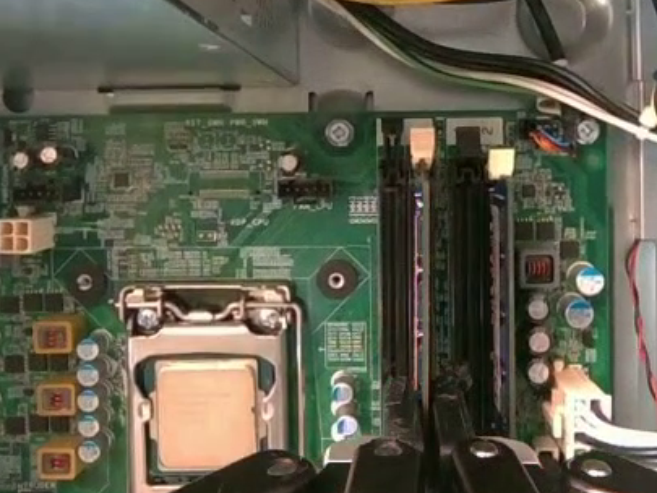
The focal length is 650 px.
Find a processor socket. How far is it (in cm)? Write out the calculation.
Position in the image: (203, 412)
Endpoints: (128, 396), (303, 384)
Size in pixels = √((303 - 128)² + (396 - 384)²) = 175 px
Physical size ≈ 5.0 cm
Distance from the camera = focal length · physical size / size in pixels = 650 · 5.0 / 175 = 18.6 cm
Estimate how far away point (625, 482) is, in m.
0.102
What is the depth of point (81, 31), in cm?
10.6
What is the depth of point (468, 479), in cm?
10.1
